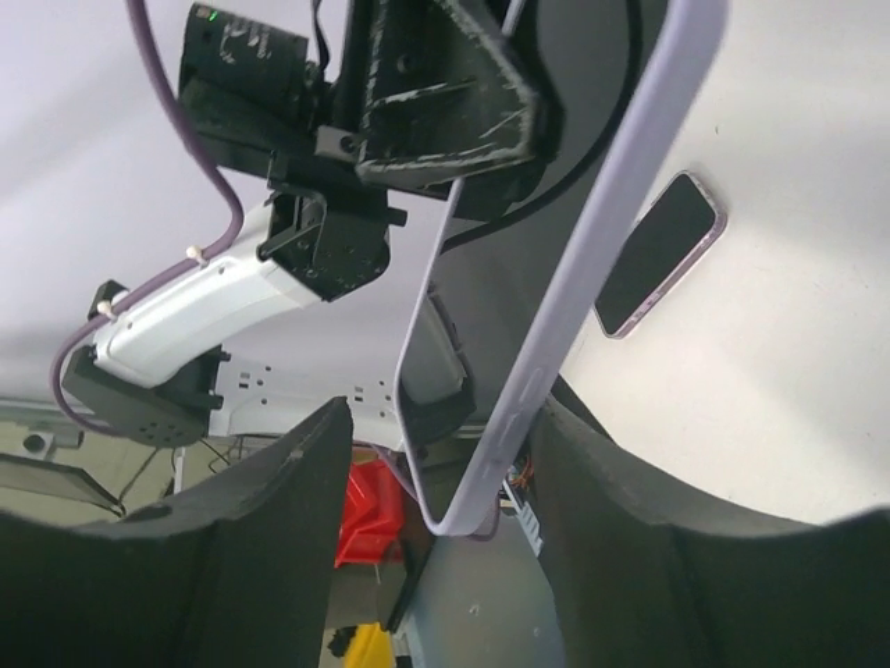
State the lateral offset of the phone at (x=684, y=221) with respect to the gripper tips.
(A) 19 centimetres right (B) 19 centimetres left
A

How far does the arm still need to advance before the fingertips are even with the phone at (x=684, y=221)?
(A) 44 centimetres (B) 17 centimetres (C) 27 centimetres
C

